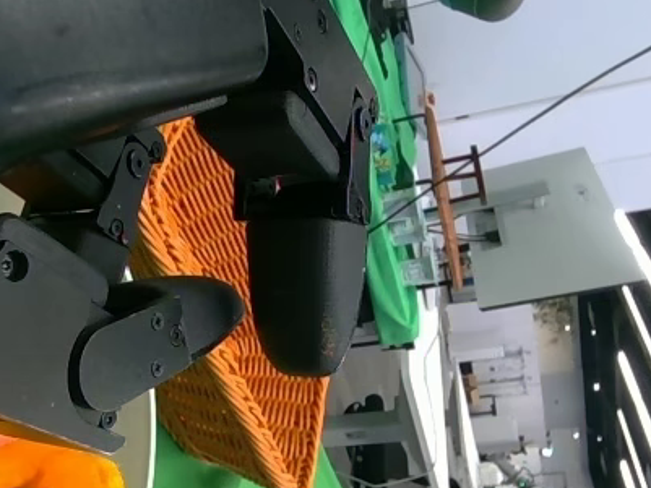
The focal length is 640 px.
From where the picture was taken, pixel 507,28 is about 6.4 feet away.
The camera sees pixel 646,430 at a depth of 17.6 feet.
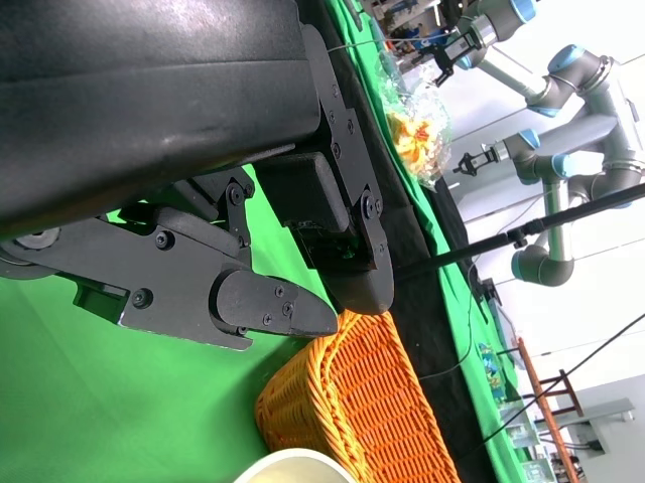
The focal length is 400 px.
From where the picture was taken, pixel 102,237 is about 0.3 feet away.
The camera sees pixel 522,294 at a depth of 6.0 feet.
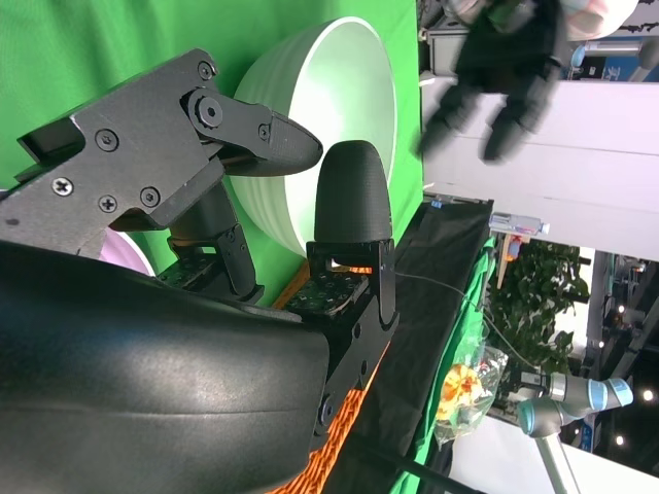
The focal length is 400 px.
From where the picture was taken, pixel 534,337 is about 12.0 feet away.
The camera sees pixel 491,63 at a depth of 1.1 feet.
